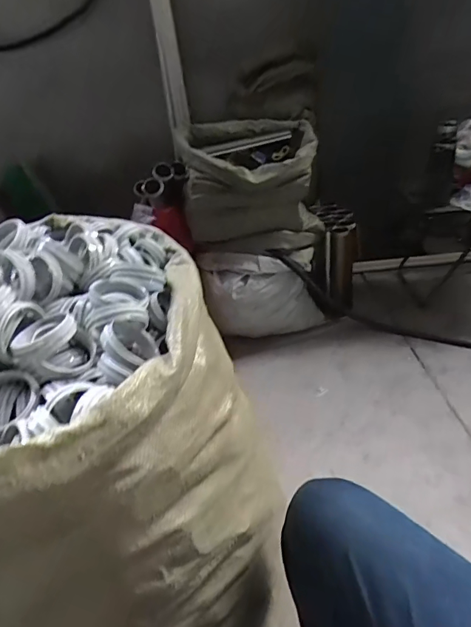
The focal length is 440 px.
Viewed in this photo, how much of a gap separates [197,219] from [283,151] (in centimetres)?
34.1

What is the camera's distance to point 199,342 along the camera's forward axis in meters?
0.471

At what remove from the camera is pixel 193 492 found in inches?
18.10

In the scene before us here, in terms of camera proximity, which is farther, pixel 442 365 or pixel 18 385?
pixel 442 365

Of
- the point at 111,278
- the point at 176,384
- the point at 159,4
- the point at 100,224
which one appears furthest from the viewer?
the point at 159,4

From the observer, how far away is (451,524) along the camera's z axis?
923mm

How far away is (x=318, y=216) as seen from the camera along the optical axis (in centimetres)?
155.7

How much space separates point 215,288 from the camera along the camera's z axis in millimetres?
1483

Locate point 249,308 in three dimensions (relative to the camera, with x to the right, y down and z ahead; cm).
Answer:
(4.7, -1.8, 153.9)

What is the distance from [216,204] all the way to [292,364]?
57.7cm

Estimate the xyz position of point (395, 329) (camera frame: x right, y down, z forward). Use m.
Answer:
(0.551, 0.055, 1.528)

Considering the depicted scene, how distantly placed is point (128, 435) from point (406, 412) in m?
1.024

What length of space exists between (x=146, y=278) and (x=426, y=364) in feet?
3.650

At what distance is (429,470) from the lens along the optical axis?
1032mm

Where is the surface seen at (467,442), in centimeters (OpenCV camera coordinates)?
(57.3, 32.0, 109.3)

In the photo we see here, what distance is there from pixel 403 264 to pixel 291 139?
79.7 cm

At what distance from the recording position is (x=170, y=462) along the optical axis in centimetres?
40.8

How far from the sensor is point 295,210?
4.675 ft

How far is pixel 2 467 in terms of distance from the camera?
0.316 m

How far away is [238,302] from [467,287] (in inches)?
37.31

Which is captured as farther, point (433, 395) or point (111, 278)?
point (433, 395)

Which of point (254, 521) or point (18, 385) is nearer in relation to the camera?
point (18, 385)

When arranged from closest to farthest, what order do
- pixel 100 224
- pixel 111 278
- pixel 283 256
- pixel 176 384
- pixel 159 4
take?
1. pixel 176 384
2. pixel 111 278
3. pixel 100 224
4. pixel 283 256
5. pixel 159 4
